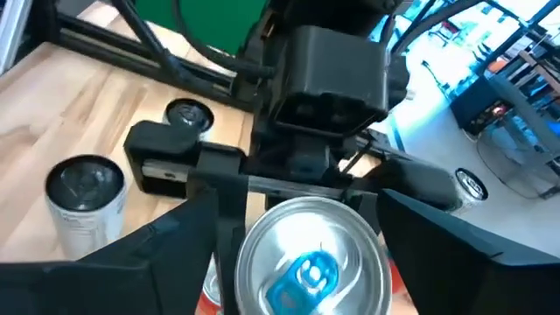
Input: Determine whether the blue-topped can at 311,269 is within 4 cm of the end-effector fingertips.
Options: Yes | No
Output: Yes
